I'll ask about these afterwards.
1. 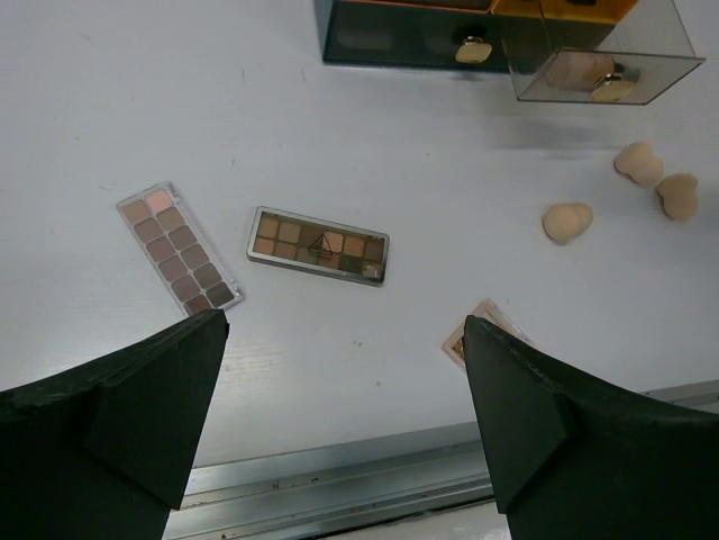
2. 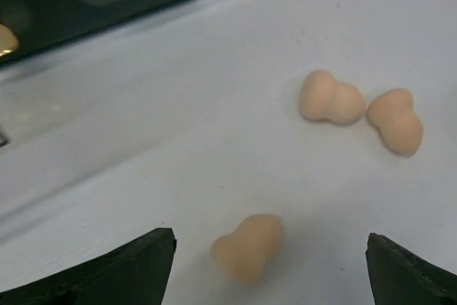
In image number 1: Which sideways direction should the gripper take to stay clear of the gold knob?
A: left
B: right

A

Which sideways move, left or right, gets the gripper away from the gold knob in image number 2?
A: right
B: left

A

